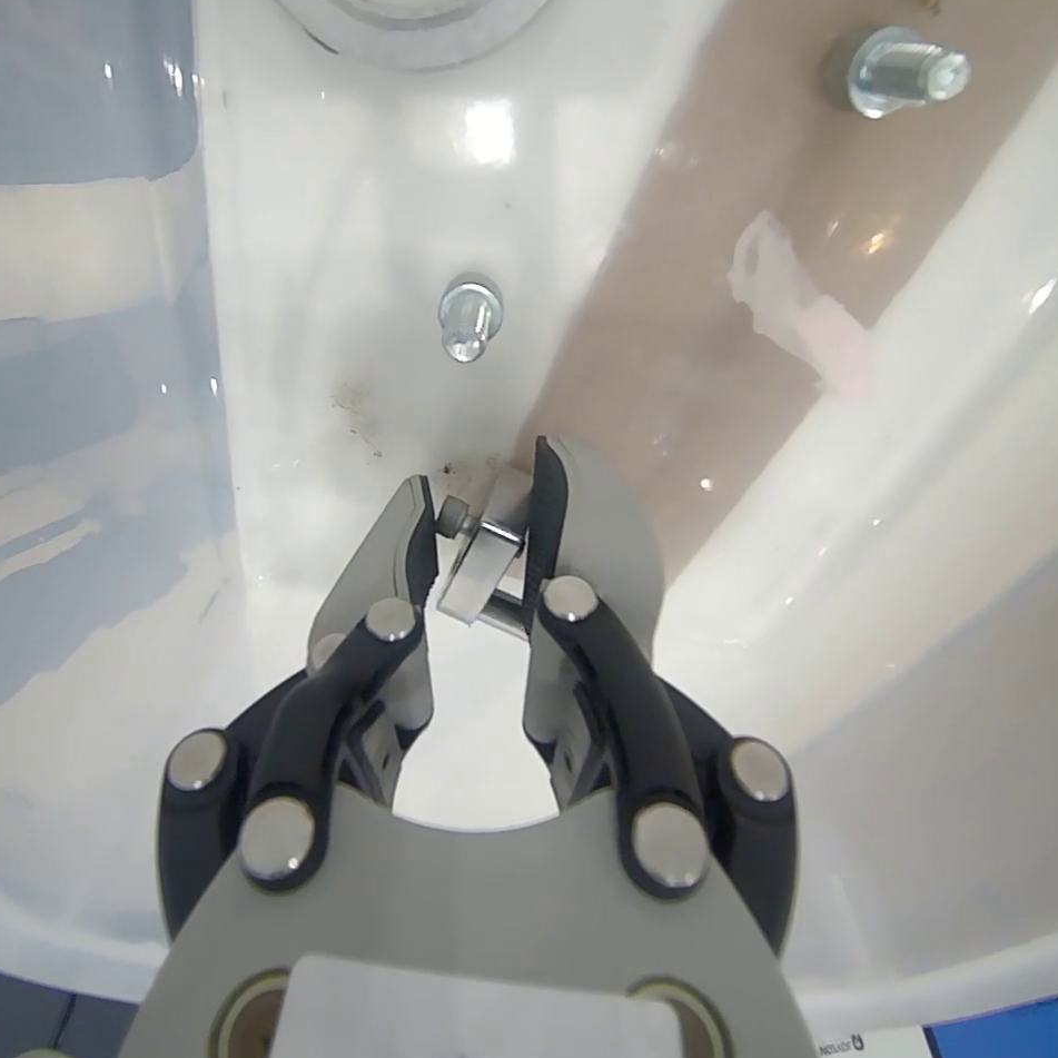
Query: I'd like the distance from the camera to the larger bolt at (893, 72). (in mm) A rough figure will do.
Result: 75 millimetres
Query: How wide does the hand have to open to take the shorter bolt at (468, 318), in mm? A rough figure will do.
Result: 13 millimetres
Query: depth of the shorter bolt at (468, 318)
(in mm) A rough figure will do.
Result: 110 millimetres
Query: What's the 3D distance the shorter bolt at (468, 318) to the larger bolt at (893, 72), in mm? A rough figure will do.
Result: 78 millimetres
